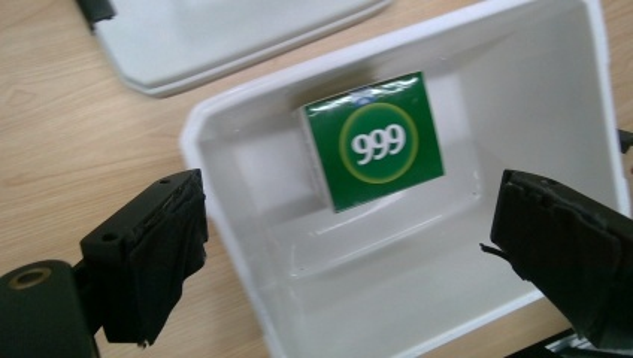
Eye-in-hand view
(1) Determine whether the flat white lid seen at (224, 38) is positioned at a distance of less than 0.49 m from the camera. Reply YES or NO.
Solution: YES
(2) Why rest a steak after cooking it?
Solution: Resting lets the juices redistribute so the meat stays moist when it is cut.
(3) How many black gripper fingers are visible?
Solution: There are two black gripper fingers visible.
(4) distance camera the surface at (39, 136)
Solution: approximately 0.253 m
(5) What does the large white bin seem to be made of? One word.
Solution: Plastic
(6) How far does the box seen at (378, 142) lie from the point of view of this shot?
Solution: approximately 0.219 m
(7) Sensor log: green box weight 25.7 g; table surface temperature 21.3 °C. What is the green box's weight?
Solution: The green box weighs 25.7 g.
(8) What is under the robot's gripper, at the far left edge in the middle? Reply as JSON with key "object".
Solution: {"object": "wooden table"}
